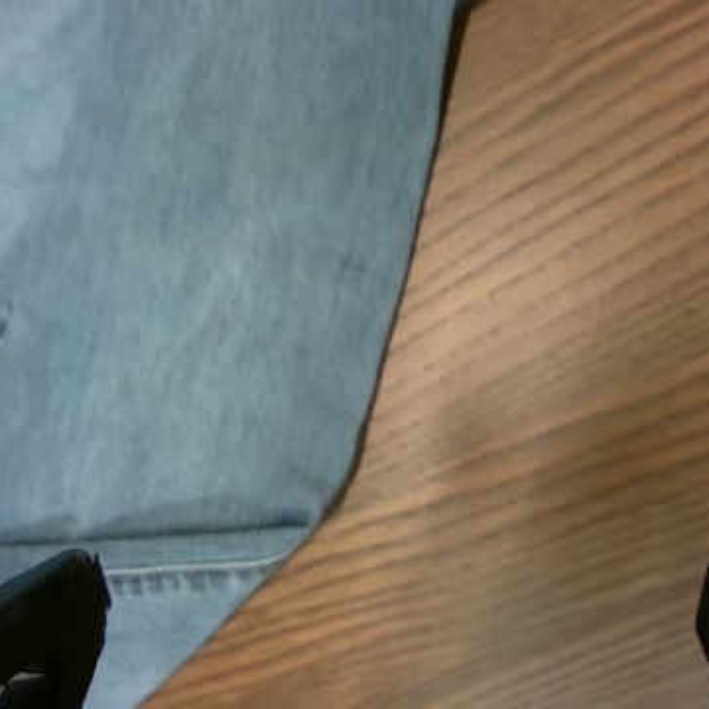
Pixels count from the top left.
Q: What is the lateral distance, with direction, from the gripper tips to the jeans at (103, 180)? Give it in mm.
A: Maybe 136 millimeters to the left.
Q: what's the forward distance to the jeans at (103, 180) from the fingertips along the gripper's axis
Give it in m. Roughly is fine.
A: 0.22 meters ahead.
